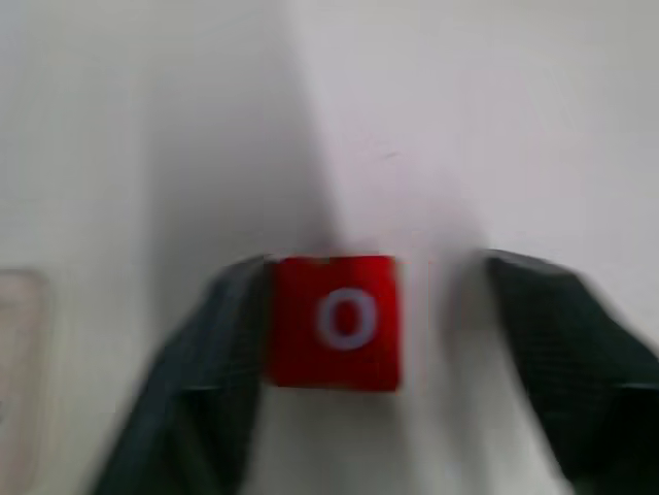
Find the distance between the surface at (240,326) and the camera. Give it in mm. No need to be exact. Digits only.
73
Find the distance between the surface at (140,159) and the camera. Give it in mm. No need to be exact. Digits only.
120
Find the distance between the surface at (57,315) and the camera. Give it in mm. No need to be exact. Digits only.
110
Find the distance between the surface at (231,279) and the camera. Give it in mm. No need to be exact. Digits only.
83
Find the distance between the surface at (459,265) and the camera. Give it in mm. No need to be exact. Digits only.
100
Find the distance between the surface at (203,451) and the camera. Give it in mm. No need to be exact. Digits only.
63
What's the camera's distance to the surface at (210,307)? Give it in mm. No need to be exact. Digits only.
74
